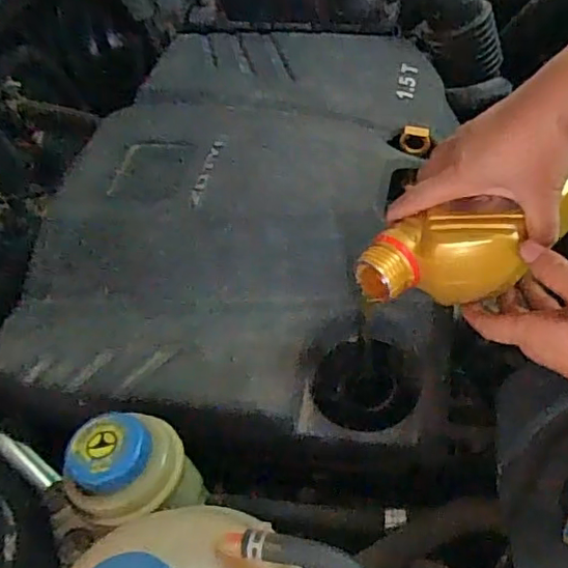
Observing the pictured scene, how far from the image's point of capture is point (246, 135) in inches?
26.44

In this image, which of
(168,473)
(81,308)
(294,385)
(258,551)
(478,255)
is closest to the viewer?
(258,551)

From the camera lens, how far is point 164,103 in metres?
0.76

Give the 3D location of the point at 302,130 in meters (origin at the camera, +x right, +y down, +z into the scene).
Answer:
(0.024, -0.168, 0.680)

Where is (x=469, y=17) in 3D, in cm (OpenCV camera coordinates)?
(23.6, -33.6, 75.8)

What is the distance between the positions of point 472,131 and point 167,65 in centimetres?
51.1

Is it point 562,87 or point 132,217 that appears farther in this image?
point 132,217

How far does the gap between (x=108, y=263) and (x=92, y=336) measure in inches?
3.01

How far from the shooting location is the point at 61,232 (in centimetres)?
63.2

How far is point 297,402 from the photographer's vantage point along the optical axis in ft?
1.67

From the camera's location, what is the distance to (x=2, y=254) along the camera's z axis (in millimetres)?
828

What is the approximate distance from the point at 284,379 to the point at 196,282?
129 millimetres

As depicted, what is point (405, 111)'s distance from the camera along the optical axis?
2.319 feet

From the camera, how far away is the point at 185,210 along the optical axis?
60.4 cm

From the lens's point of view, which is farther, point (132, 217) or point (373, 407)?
point (132, 217)

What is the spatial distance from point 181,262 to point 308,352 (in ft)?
0.49

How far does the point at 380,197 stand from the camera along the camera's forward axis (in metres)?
0.59

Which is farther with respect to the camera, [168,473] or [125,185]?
[125,185]

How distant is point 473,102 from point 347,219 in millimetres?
297

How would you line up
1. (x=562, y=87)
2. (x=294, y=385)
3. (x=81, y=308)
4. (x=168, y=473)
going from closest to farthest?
(x=562, y=87) → (x=168, y=473) → (x=294, y=385) → (x=81, y=308)

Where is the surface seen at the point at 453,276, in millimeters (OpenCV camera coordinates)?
(125, -6, 425)

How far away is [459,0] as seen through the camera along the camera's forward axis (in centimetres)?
76.0

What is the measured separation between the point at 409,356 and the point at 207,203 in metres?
0.24
